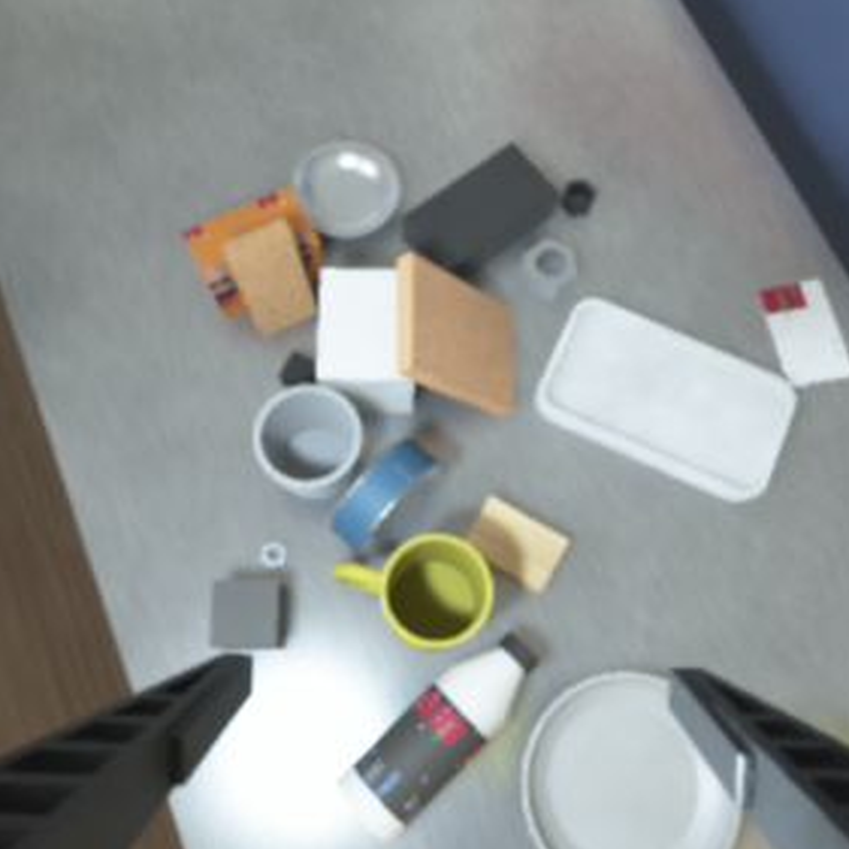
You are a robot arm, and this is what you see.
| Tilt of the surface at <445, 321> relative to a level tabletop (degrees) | 47 deg |
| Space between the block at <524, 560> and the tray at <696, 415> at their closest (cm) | 8.2 centimeters |
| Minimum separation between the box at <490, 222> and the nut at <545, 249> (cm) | 1.9 centimeters |
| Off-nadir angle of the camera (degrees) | 18 deg |
